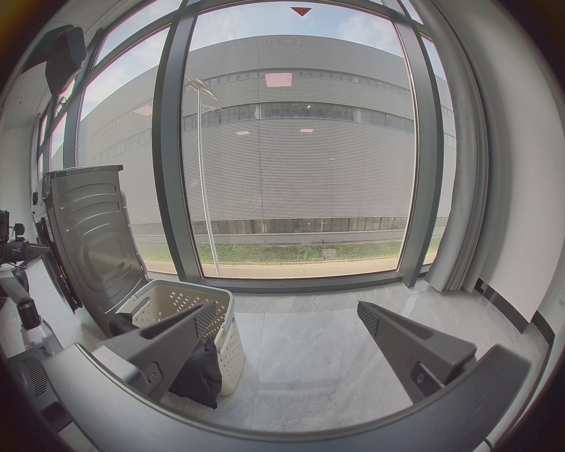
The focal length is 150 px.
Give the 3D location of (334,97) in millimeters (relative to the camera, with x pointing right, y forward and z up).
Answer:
(270, 627, 674)

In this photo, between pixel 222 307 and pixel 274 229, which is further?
pixel 274 229

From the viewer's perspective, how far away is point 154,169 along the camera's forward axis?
1.959 feet

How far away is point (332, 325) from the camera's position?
0.666 m

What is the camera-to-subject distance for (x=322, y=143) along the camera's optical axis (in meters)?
0.715

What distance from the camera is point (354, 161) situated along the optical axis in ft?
2.442

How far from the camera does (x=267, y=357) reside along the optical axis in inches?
20.39

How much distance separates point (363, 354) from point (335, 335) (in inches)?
6.24

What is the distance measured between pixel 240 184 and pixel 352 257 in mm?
820

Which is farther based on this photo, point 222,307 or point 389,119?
point 389,119

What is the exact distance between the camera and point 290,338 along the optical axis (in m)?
0.612

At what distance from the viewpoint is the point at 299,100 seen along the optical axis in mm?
637

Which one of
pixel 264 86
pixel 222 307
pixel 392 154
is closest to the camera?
pixel 222 307

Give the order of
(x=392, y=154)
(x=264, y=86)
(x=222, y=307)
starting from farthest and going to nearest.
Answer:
(x=392, y=154) > (x=264, y=86) > (x=222, y=307)

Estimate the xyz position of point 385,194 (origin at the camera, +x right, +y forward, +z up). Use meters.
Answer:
(0.618, 0.800, 0.193)

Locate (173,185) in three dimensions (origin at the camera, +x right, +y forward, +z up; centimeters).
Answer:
(-57.8, 68.8, 21.7)

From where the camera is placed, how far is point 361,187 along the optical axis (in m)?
0.790

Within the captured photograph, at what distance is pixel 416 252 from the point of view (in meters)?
0.778

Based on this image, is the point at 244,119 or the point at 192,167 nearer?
the point at 244,119

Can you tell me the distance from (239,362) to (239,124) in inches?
41.60

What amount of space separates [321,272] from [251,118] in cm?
98.9

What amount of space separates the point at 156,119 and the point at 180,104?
0.628 feet

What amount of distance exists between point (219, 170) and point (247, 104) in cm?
37.7
